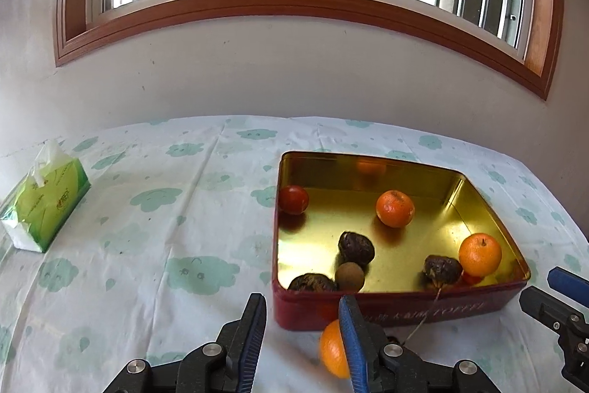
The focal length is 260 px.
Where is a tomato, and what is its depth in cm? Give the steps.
Location: (293, 199)
Opposite edges: (277, 200), (309, 200)
Size in the image = 309 - 277 = 32 px
Real size ≈ 3.2 cm
Depth = focal length × real size / size in the image = 260 × 3.2 / 32 = 26.0 cm
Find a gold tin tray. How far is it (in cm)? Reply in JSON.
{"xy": [494, 218], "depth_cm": 22.5}
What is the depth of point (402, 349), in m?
0.075
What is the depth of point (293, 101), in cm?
56.1
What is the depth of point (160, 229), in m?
0.238
